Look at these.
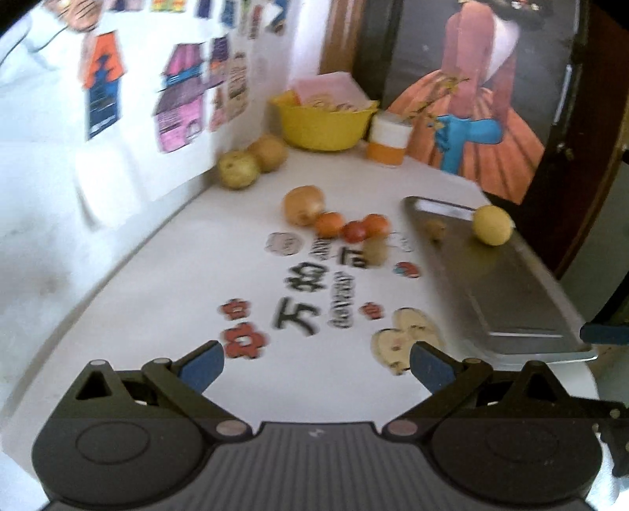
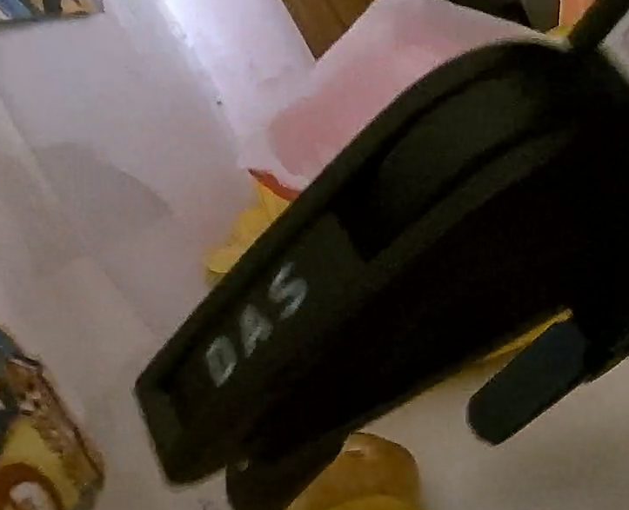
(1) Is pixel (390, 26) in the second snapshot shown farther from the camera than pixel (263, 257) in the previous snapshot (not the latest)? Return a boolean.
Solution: True
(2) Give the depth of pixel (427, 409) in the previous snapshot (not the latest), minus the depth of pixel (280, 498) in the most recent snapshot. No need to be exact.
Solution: -6 centimeters.
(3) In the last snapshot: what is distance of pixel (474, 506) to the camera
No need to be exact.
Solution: About 21 centimeters.
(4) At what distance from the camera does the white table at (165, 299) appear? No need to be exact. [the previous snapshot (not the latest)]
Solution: About 20 centimeters.
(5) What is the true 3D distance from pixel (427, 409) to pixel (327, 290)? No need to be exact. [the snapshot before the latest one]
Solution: About 18 centimeters.
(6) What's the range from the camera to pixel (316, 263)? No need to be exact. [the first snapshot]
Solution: About 27 centimeters.
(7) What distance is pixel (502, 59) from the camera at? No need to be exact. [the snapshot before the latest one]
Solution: About 57 centimeters.
